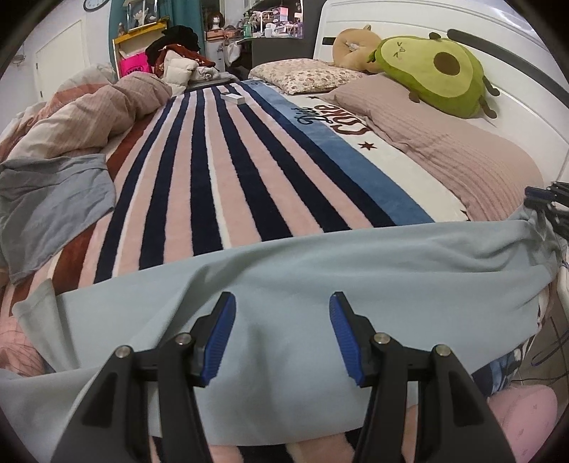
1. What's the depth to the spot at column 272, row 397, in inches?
The depth is 4.8 inches.
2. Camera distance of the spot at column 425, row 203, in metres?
Its depth is about 0.271 metres.
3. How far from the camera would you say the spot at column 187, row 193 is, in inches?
Around 11.3 inches.
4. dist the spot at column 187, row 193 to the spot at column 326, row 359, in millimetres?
It comes to 272 millimetres.
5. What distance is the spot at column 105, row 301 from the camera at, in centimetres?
Depth: 16.7 centimetres.
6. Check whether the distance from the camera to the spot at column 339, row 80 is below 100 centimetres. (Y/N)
Y.
